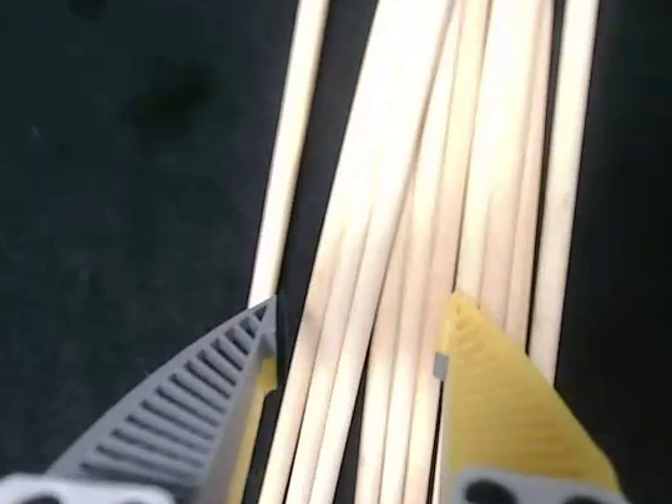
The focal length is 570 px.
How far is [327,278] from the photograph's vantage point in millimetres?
124

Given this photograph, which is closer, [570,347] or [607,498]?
[607,498]

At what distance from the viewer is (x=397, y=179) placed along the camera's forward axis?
11.7cm

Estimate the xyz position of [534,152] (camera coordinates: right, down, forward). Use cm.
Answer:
(4.0, -2.0, 11.7)

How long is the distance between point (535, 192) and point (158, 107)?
0.276 feet

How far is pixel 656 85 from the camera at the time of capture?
0.380 ft

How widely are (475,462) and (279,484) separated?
0.210 feet

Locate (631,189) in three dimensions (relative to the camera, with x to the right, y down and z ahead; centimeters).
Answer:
(6.1, -1.3, 12.1)

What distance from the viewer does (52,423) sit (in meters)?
0.144

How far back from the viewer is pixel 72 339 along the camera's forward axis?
0.138m

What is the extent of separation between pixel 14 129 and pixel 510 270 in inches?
4.57

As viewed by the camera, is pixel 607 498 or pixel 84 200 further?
pixel 84 200

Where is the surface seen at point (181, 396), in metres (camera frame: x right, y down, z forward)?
(-0.026, 0.024, 0.097)

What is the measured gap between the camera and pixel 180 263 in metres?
0.132

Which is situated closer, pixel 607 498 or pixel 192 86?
pixel 607 498

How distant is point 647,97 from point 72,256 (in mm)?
131

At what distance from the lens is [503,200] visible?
11.8 cm

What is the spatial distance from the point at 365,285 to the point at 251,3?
6.5cm

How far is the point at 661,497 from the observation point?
13.6 centimetres

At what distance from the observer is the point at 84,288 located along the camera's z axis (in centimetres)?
13.5

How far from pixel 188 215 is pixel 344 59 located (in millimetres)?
49
